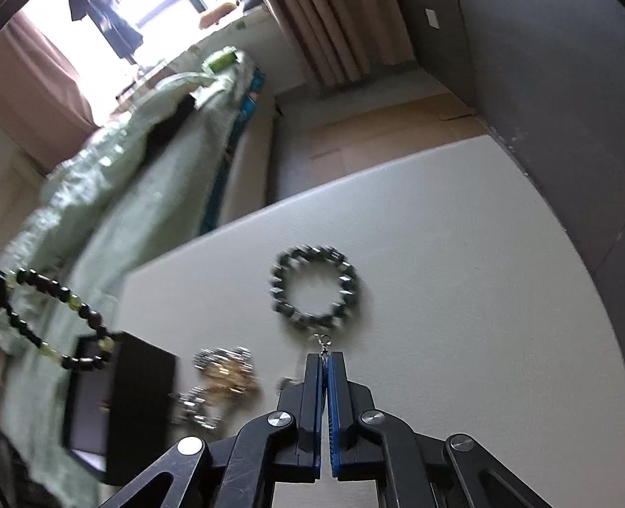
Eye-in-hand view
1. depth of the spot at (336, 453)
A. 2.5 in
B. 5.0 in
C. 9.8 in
A. 2.5 in
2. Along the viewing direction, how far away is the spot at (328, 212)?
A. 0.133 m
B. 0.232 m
B. 0.232 m
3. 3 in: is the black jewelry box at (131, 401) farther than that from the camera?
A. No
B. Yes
B. Yes
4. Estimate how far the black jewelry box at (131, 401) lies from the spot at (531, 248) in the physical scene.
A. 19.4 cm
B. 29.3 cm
B. 29.3 cm
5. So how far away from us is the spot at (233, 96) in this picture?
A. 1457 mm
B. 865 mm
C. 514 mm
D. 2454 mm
B. 865 mm
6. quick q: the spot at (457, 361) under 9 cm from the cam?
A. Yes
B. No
B. No
